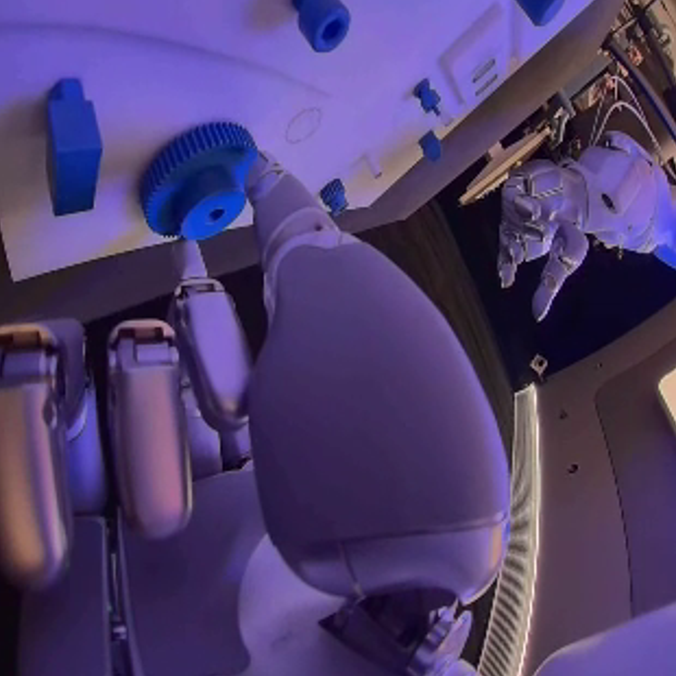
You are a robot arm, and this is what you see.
the spot at pixel (502,387) camera depth	2.541 m
depth reading for the spot at pixel (382,77)	0.143 m
depth at the spot at pixel (223,77)	0.083 m
camera range to the spot at pixel (282,110)	0.120 m
the spot at pixel (40,197) z-depth	0.065 m
estimated depth of the spot at pixel (118,123)	0.068 m
the spot at pixel (225,20) observed depth	0.061 m
